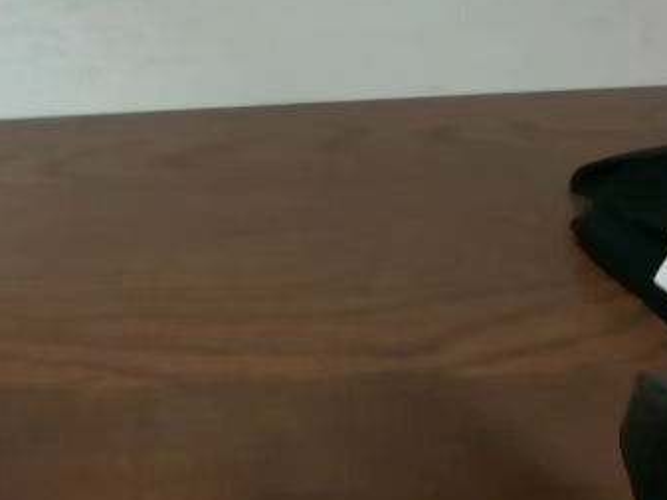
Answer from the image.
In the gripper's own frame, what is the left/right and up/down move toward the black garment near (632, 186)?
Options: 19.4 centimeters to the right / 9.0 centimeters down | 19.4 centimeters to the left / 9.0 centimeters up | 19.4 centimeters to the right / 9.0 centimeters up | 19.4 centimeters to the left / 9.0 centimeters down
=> 19.4 centimeters to the right / 9.0 centimeters down
